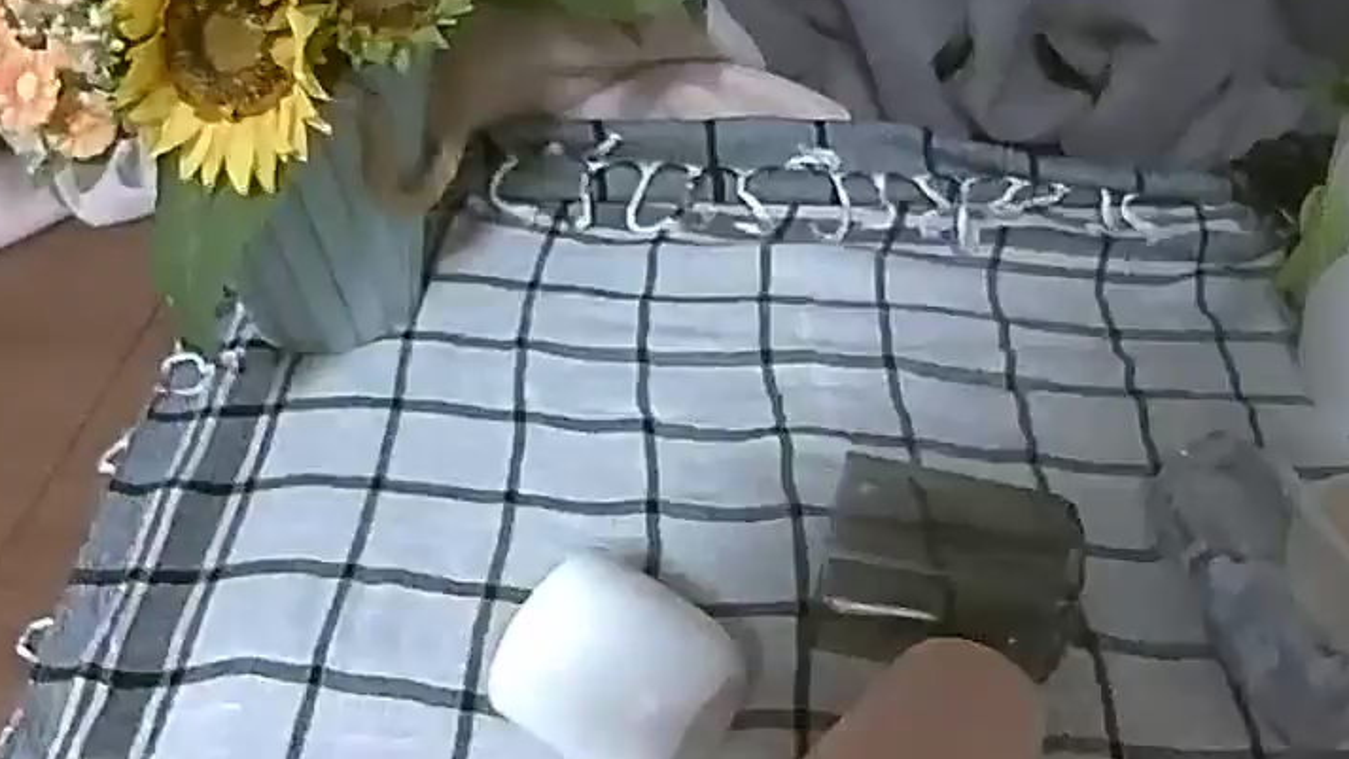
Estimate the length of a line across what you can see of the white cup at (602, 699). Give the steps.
Physical size ≈ 6.5 cm
Edge pixels: (562, 758), (675, 594)
Apparent size = √((675 − 562)² + (758 − 594)²) = 199 px
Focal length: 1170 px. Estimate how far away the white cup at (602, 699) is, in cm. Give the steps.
Distance from the camera = focal length × physical size ÷ apparent size = 1170 × 6.5 ÷ 199 = 38.2 cm
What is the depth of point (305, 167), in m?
0.49
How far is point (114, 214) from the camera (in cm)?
69.8
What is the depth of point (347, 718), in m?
0.41
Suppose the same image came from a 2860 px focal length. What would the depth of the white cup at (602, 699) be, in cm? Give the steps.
Distance from the camera = focal length × physical size ÷ apparent size = 2860 × 6.5 ÷ 199 = 93.4 cm
